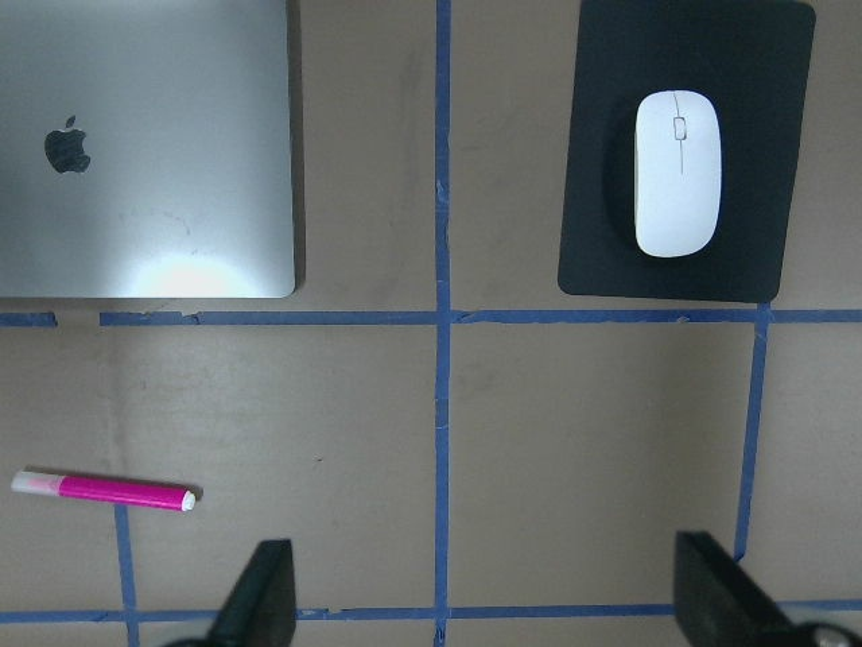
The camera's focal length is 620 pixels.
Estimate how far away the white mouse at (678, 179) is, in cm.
41.7
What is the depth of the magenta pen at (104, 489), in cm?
46.9
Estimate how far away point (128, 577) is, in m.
0.49
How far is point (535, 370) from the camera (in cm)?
46.8
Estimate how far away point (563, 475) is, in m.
0.48
